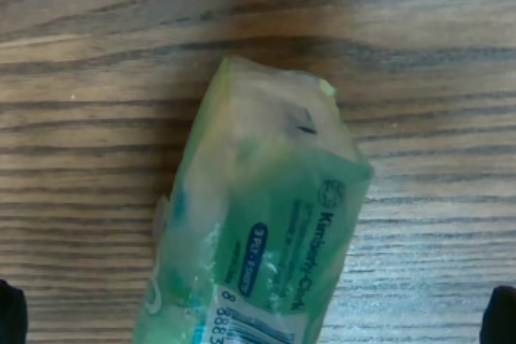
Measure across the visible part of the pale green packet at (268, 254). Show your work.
Physical size ≈ 2.9 cm
Edge pixels: (165, 221), (338, 277)
Apparent size = √((338 - 165)² + (277 - 221)²) = 182 px
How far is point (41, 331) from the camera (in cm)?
14.5
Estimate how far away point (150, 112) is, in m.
0.12
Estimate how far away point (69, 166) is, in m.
0.13
